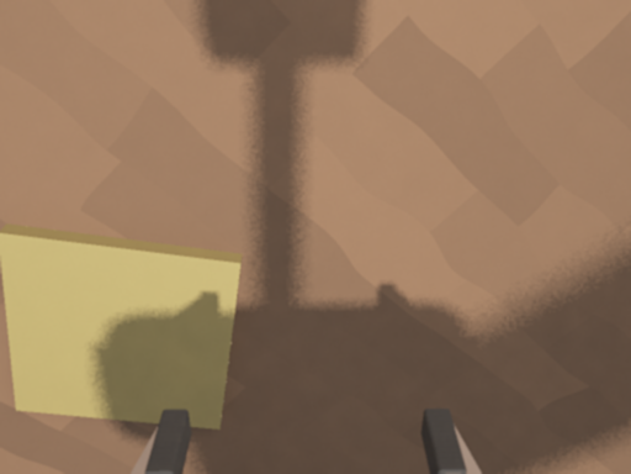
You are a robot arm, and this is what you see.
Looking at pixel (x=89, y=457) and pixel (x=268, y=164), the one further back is pixel (x=89, y=457).
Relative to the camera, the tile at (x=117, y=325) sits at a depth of 0.224 m.
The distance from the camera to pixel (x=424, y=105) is 0.194 m.
